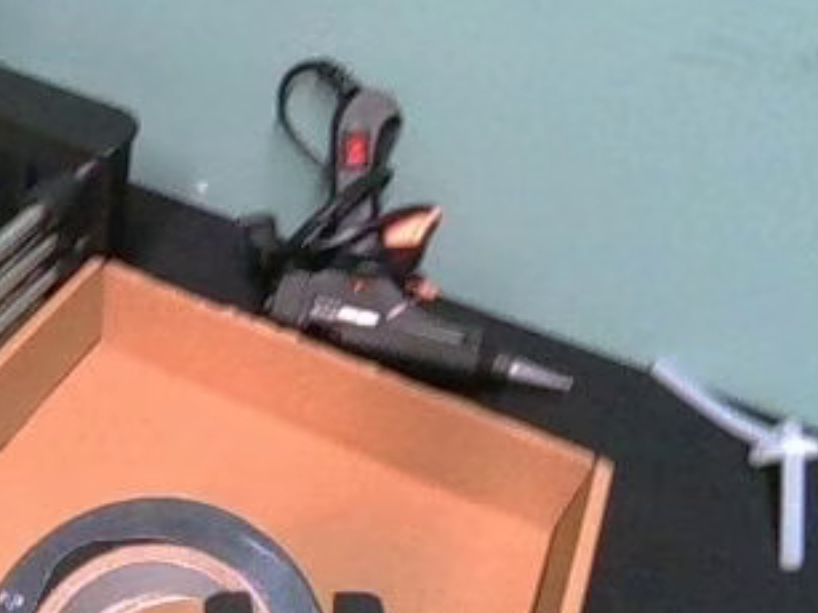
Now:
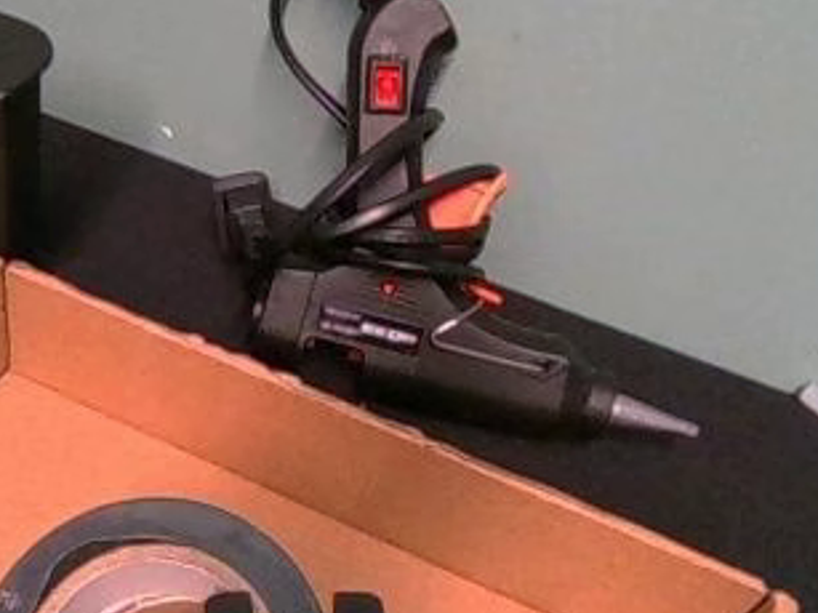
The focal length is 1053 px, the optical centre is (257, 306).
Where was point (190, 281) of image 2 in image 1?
[220, 288]
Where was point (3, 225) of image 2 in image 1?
[105, 237]
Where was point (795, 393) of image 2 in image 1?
[646, 369]
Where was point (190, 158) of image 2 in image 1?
[219, 205]
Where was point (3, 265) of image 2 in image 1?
[105, 262]
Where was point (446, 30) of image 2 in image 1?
[394, 114]
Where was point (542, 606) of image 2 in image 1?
[457, 489]
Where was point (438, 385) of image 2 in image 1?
[391, 350]
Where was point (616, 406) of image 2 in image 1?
[513, 367]
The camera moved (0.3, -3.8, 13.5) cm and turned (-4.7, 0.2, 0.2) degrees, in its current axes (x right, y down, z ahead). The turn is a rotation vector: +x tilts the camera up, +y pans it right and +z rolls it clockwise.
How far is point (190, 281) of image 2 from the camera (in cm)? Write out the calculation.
Same point in image 1: (220, 288)
Lens distortion: small
Corrected for the turn = (220, 288) rotated by (4.7, -0.2, -0.2) degrees = (216, 201)
Shift in y = 201 - 281 = -80 px
Pixels from centre = 201 - 306 = -105 px
Depth = (focal length * move down - pixels from centre * move ahead) / shift = (1053 * (-3.8) - (-105) * 13.5) / (-80) = (-4001.4 - (-1417.5)) / (-80) = -2583.9 / (-80) = 32.3 cm
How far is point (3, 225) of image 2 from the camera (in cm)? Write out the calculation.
Same point in image 1: (105, 237)
Lens distortion: small
Corrected for the turn = (105, 237) rotated by (4.7, -0.2, -0.2) degrees = (99, 150)
Shift in x = 99 - 3 = 96 px
Pixels from centre = 99 - 257 = -158 px
Depth = (focal length * move right - pixels from centre * move ahead) / shift = (1053 * 0.3 - (-158) * 13.5) / 96 = (315.9 - (-2133)) / 96 = 2448.9 / 96 = 25.5 cm
